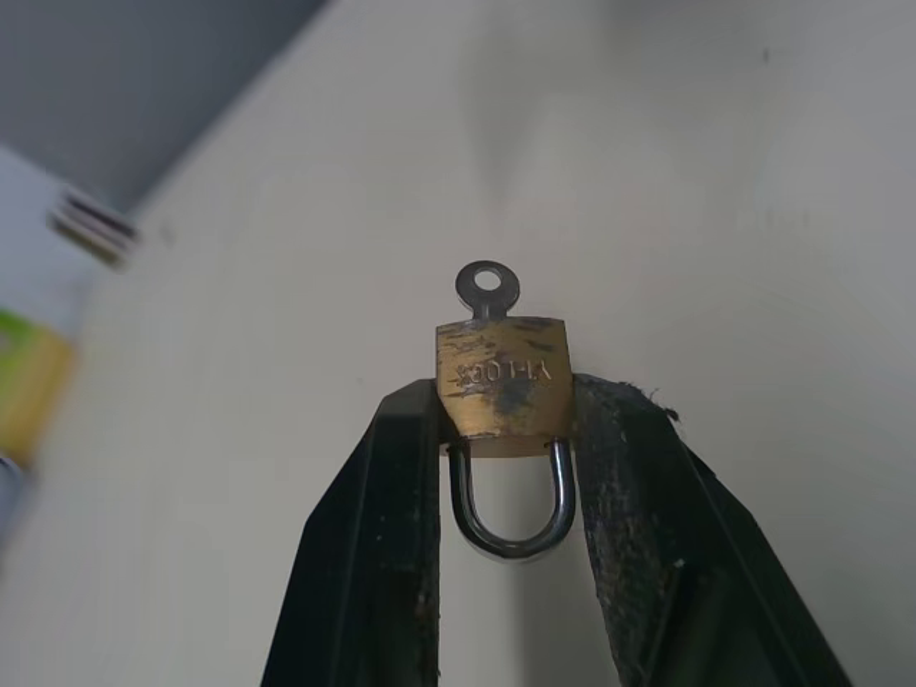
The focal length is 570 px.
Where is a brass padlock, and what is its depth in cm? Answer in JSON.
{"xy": [504, 372], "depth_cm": 9.2}
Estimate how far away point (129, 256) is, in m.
0.595
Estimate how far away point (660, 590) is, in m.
0.061
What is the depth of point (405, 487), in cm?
6.9
